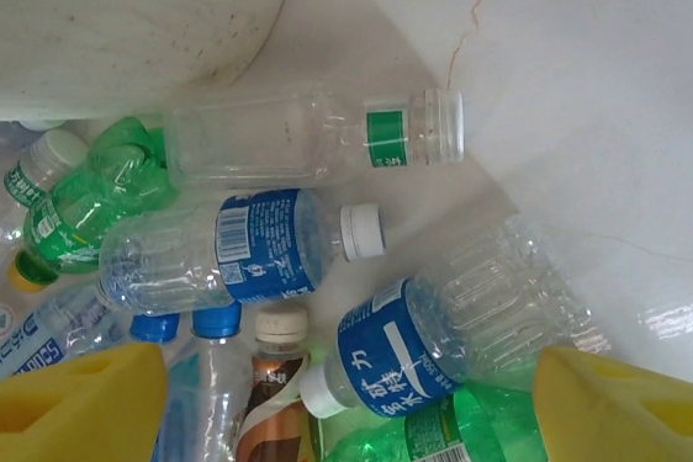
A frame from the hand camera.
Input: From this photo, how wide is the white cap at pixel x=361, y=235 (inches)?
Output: Looks like 0.8 inches.
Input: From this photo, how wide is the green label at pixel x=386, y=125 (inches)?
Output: Looks like 0.8 inches.
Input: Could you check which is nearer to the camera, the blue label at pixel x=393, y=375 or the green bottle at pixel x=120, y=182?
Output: The blue label is nearer the lens.
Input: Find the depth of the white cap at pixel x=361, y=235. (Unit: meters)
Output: Close to 0.262 meters.
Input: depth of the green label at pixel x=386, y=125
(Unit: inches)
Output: Roughly 9.8 inches.
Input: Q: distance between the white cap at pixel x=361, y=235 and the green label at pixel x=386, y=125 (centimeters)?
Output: I get 6.1 centimeters.
